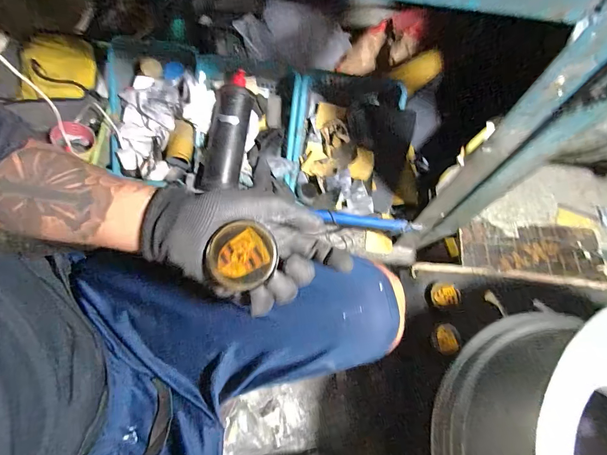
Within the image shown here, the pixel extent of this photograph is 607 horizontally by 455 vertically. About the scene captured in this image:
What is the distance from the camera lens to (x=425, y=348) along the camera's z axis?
28.96 inches

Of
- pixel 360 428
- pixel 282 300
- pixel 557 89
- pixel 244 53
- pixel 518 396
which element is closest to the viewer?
pixel 282 300

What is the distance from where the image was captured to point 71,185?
0.303 metres

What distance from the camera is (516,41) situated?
0.717 meters

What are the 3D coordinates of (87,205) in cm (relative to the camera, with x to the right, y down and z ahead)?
(-19.3, -1.9, 29.8)

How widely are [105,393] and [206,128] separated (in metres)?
0.563

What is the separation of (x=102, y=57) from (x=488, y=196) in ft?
3.057

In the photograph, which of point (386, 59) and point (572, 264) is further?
point (386, 59)

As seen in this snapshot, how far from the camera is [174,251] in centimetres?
28.5

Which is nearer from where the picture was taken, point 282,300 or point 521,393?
point 282,300

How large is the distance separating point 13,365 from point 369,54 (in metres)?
1.115

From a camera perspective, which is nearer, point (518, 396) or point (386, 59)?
point (518, 396)

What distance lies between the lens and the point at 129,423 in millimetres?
387

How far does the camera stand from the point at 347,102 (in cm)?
76.6

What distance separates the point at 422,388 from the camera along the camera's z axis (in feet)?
2.308

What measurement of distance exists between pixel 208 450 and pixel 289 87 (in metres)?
0.721

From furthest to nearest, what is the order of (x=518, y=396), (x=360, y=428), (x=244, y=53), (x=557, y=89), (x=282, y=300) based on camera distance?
(x=244, y=53) → (x=360, y=428) → (x=518, y=396) → (x=557, y=89) → (x=282, y=300)

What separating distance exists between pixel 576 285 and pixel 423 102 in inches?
19.89

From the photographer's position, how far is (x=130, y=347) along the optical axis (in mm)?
398

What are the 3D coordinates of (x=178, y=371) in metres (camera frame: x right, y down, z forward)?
(-0.151, 0.174, 0.403)

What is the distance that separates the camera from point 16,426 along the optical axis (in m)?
0.281

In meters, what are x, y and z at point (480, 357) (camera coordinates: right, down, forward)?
(0.335, 0.247, 0.634)

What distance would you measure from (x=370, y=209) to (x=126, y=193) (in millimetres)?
564
